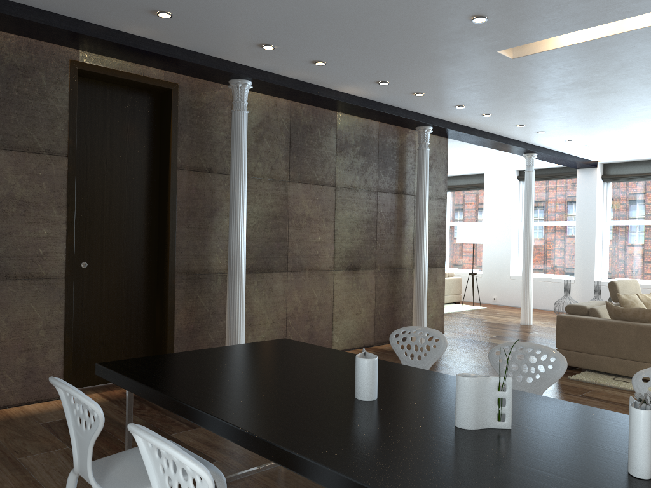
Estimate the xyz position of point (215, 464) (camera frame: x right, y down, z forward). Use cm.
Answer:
(-66, 132, 338)

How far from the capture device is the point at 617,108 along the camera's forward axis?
6.71 m

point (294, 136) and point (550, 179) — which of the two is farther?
point (550, 179)

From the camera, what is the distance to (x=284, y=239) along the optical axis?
624cm

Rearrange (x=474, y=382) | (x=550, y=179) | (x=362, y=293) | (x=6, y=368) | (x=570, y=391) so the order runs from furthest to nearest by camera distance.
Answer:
(x=550, y=179), (x=362, y=293), (x=570, y=391), (x=6, y=368), (x=474, y=382)

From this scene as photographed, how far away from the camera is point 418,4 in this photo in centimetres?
389

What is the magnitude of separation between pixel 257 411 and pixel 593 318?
16.6ft

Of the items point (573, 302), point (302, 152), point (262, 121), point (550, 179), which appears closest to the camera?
point (262, 121)

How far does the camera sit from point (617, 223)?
11.0 meters

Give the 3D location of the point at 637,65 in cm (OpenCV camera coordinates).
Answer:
(282, -161, 509)

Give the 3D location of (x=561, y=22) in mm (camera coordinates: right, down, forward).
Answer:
(1731, -1628, 4144)

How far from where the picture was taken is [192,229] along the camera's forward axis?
17.9 ft

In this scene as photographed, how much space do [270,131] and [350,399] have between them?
4315 mm

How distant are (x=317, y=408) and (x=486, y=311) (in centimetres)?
988

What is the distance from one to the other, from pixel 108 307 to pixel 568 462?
4424mm

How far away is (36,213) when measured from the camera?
4.50m

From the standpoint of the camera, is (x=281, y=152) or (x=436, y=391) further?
(x=281, y=152)

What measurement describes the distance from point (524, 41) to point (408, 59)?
1.00 metres

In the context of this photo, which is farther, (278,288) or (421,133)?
(421,133)

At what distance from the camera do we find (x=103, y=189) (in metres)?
5.10

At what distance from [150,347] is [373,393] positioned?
3.74 meters

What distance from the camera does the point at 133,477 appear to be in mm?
2156

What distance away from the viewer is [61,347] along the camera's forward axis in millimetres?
4653
